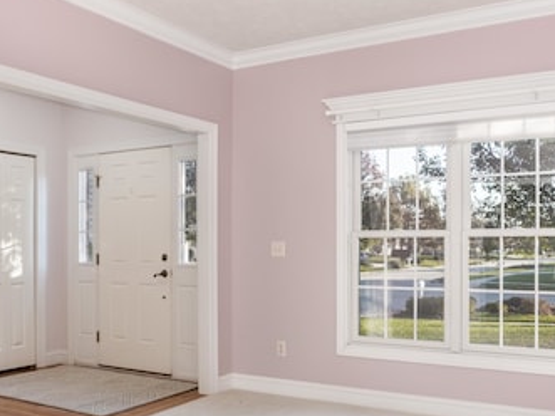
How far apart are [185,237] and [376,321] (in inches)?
78.0

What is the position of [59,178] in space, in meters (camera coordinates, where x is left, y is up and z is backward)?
(2.27, 0.29, -6.63)

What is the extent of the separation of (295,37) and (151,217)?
2230 millimetres

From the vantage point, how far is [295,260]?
5073 mm

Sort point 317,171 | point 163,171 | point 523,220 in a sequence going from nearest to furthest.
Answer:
point 523,220 → point 317,171 → point 163,171

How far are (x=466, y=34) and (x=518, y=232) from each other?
1452 millimetres

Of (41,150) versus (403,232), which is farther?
(41,150)

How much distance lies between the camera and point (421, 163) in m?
4.68

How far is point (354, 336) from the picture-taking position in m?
4.85

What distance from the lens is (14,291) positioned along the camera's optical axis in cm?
617

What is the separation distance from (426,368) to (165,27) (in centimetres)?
316

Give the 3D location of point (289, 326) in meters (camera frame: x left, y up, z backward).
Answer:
(-0.10, -0.98, -5.07)

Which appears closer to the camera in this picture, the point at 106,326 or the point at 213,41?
the point at 213,41

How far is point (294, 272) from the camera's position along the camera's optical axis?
5.08 m

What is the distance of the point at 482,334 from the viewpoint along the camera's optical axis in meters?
4.36

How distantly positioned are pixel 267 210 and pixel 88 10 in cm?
203

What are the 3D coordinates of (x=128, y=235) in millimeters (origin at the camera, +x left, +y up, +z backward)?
(1466, -283, -6176)

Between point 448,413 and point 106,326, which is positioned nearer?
point 448,413

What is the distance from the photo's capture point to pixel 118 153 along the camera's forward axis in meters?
6.30

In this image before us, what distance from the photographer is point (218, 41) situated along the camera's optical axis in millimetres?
5024

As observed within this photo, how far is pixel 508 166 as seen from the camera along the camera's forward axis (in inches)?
170

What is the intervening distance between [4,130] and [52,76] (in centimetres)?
261

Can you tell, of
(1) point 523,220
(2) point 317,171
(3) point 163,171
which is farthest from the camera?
(3) point 163,171
